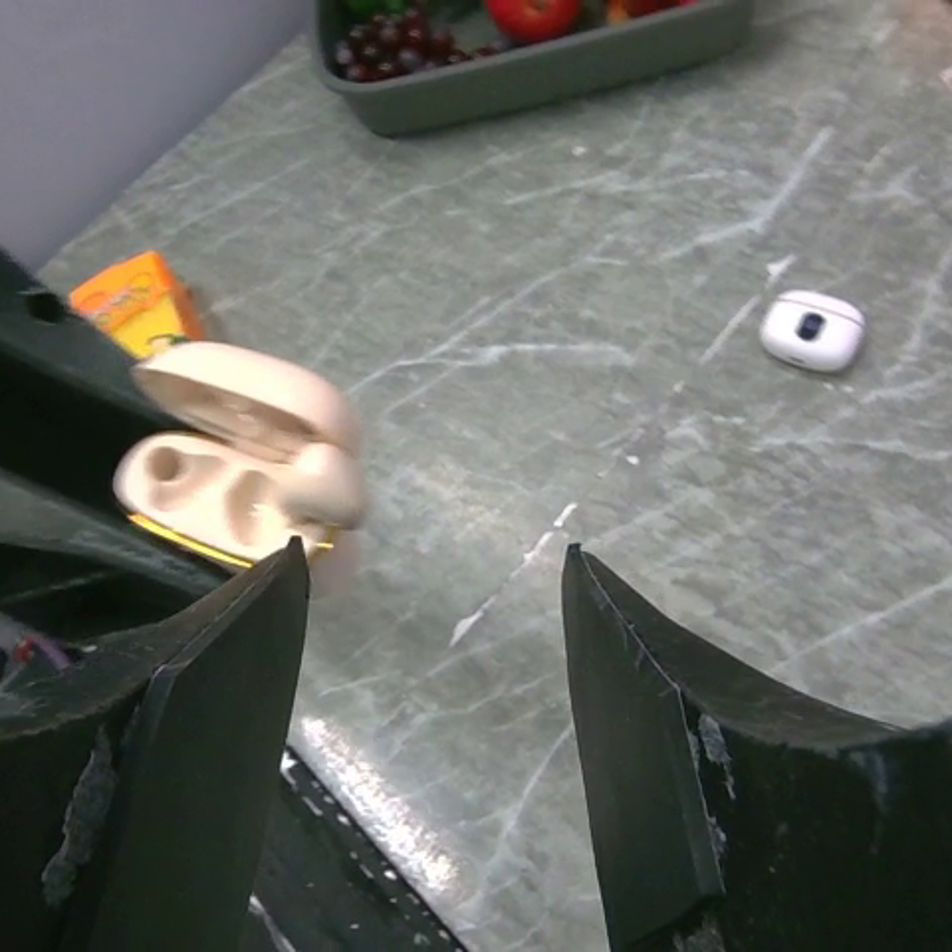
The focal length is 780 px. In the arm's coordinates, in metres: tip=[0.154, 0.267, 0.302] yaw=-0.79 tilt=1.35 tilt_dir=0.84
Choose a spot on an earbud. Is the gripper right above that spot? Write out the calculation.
Earbud: at (318, 484)
Where the gripper would land: (603, 754)
Error right in the image ≈ -0.016 m
Error up in the image ≈ 0.012 m
Image right, in the arm's axes = (cos(yaw), sin(yaw)) = (cos(-0.79), sin(-0.79)) = (0.704, -0.710)
Image up, in the arm's axes = (-sin(yaw), cos(yaw)) = (0.710, 0.704)
Move = error right × image right + error up × image up = -0.016 × (0.704, -0.710) + 0.012 × (0.710, 0.704) = (-0.003, 0.020) m
Target = tip + move = (0.154, 0.267) + (-0.003, 0.020) = (0.151, 0.287) m
Length of the move = √((-0.003)² + 0.020²) = 0.02022 m
Lined up (within 0.02 m)? 0.02022 ≥ 0.02, so no
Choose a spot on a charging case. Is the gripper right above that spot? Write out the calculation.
Charging case: at (266, 475)
Where the gripper would land: (603, 754)
Error right in the image ≈ -0.035 m
Error up in the image ≈ 0.022 m
Image right, in the arm's axes = (cos(yaw), sin(yaw)) = (cos(-0.79), sin(-0.79)) = (0.704, -0.710)
Image up, in the arm's axes = (-sin(yaw), cos(yaw)) = (0.710, 0.704)
Move = error right × image right + error up × image up = -0.035 × (0.704, -0.710) + 0.022 × (0.710, 0.704) = (-0.009, 0.040) m
Target = tip + move = (0.154, 0.267) + (-0.009, 0.040) = (0.145, 0.307) m
Length of the move = √((-0.009)² + 0.040²) = 0.041 m
Lined up (within 0.02 m)? 0.041 ≥ 0.02, so no
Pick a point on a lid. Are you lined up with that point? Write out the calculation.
Lid: at (242, 395)
Where the gripper would land: (603, 754)
Error right in the image ≈ -0.031 m
Error up in the image ≈ 0.031 m
Image right, in the arm's axes = (cos(yaw), sin(yaw)) = (cos(-0.79), sin(-0.79)) = (0.704, -0.710)
Image up, in the arm's axes = (-sin(yaw), cos(yaw)) = (0.710, 0.704)
Move = error right × image right + error up × image up = -0.031 × (0.704, -0.710) + 0.031 × (0.710, 0.704) = (0.000, 0.044) m
Target = tip + move = (0.154, 0.267) + (0.000, 0.044) = (0.154, 0.311) m
Length of the move = √(0.000² + 0.044²) = 0.044 m
Lined up (within 0.02 m)? 0.044 ≥ 0.02, so no
